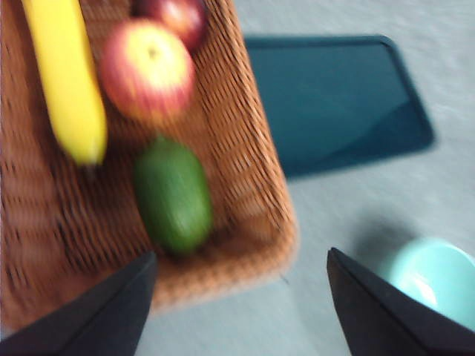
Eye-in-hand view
Where is the red apple relative to my fingertips, in my own frame? Use a full sentence.
Answer:
The end effector reaches the red apple with its fingertips after moving 6.9 cm to the left, 5.9 cm up and 14.7 cm forward.
side-to-side offset of the brown wicker basket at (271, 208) from fingertips
Use a full sentence.
Answer:
Lining my fingers up with the brown wicker basket takes a sideways move of 2.1 cm to the right.
Gripper-frame vertical error to the flat black tray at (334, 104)? Use a full sentence.
Answer:
In the eye-in-hand camera, the up/down gap between the gripper's aim and the flat black tray is 1.5 cm up.
I need the offset from my fingertips to the yellow banana along my own left/right, up/down and forward/back axes. Use a full sentence.
Answer:
The fingertips will meet the yellow banana after a gripper-frame move of 12.6 cm to the left, 5.0 cm up and 14.6 cm forward.
How far do I shift left or right to line up with the avocado? Use a full sentence.
Answer:
Measured sideways from the fingers, the position of the avocado is 5.1 cm to the left.
how much left or right till im lined up with the flat black tray
Use a full sentence.
Answer:
With respect to the gripper tips, the lateral displacement of the flat black tray is 10.5 cm to the right.
